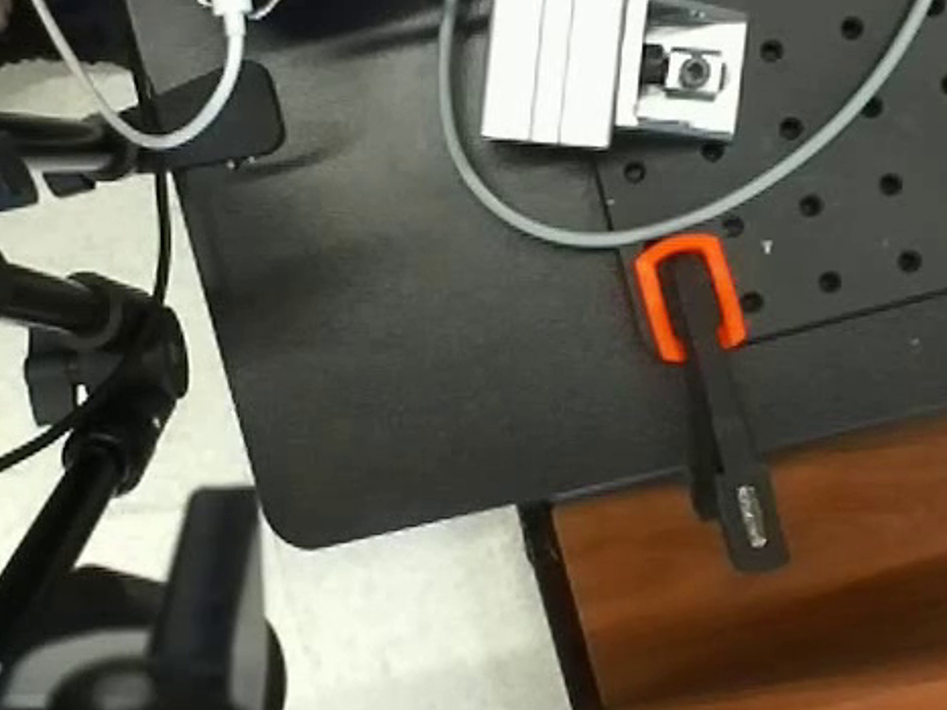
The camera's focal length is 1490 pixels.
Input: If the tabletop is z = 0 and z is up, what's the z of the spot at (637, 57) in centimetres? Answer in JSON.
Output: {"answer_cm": 2.5}
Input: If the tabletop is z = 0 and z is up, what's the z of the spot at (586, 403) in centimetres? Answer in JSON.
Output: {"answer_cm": 0.0}
